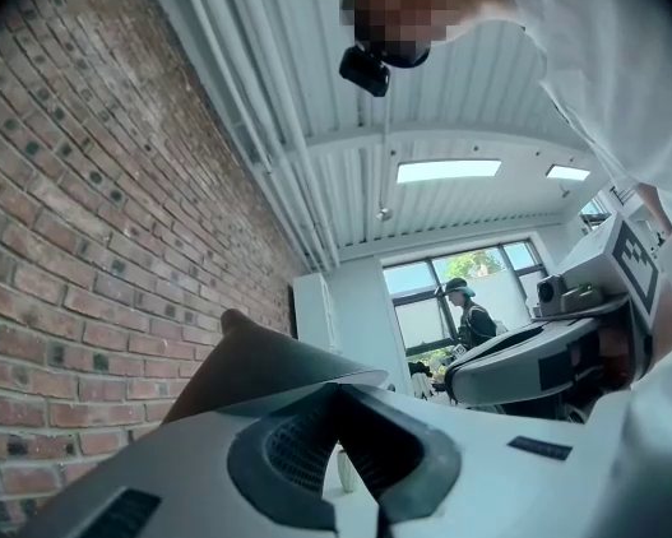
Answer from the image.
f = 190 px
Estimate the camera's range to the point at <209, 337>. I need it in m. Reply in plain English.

The point at <209, 337> is at a depth of 0.6 m.

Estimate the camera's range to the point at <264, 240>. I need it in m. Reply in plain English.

The point at <264, 240> is at a depth of 1.5 m.

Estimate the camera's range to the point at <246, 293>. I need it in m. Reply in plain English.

The point at <246, 293> is at a depth of 1.0 m.

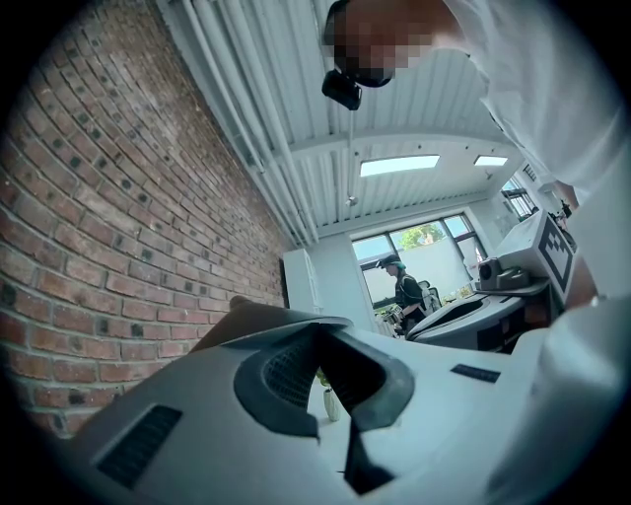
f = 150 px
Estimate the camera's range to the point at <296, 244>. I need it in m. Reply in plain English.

The point at <296, 244> is at a depth of 3.1 m.

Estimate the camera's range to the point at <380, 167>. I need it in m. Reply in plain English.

The point at <380, 167> is at a depth of 1.6 m.

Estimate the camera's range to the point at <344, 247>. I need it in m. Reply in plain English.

The point at <344, 247> is at a depth of 3.2 m.

